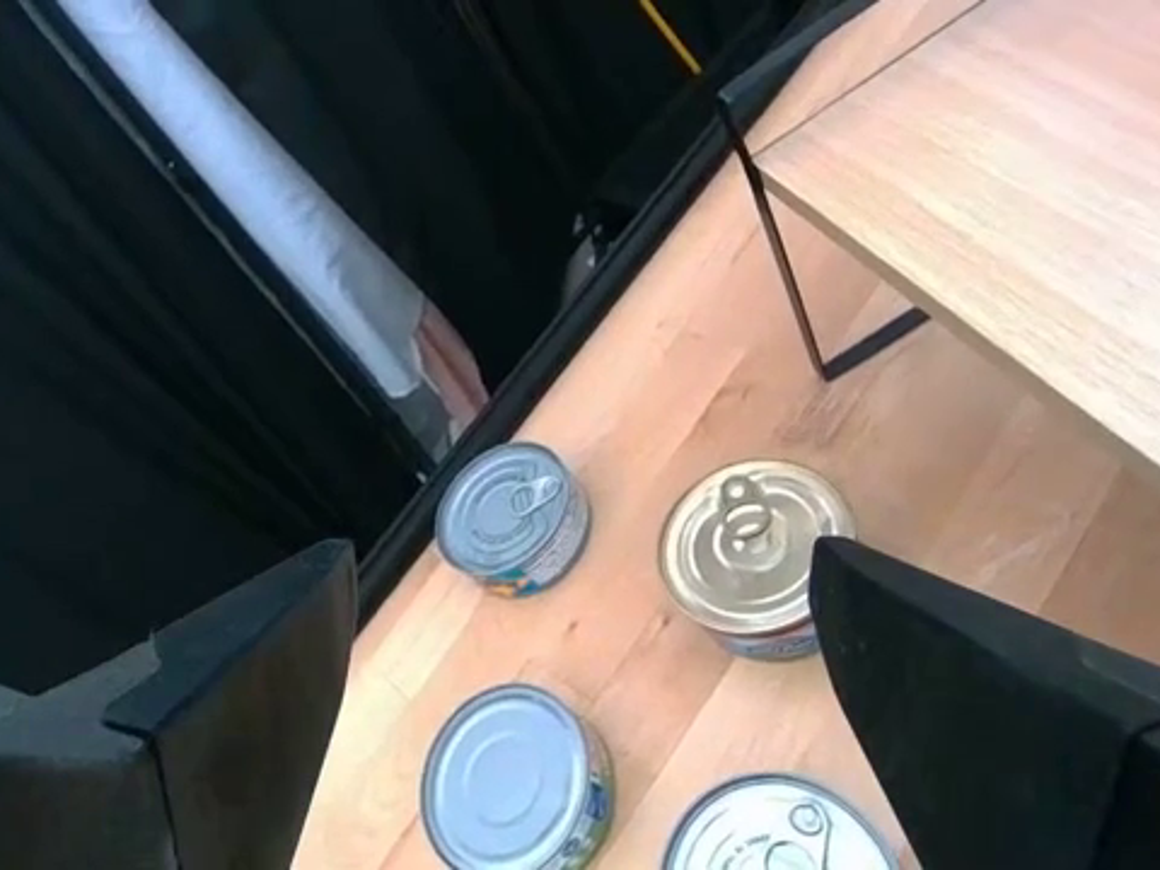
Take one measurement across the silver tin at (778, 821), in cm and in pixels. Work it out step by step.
Actual span: about 6.9 cm
Edges: (680, 821), (868, 821)
Apparent span = 868 - 680 = 188 px
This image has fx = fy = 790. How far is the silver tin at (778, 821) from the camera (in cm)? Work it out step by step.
Depth = focal length * actual span / apparent span = 790 * 6.9 / 188 = 29.0 cm
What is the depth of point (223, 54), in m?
1.058
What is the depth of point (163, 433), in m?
1.280
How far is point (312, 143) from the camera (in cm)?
118.3
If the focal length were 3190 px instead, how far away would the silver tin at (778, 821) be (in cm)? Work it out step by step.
Depth = focal length * actual span / apparent span = 3190 * 6.9 / 188 = 117.1 cm
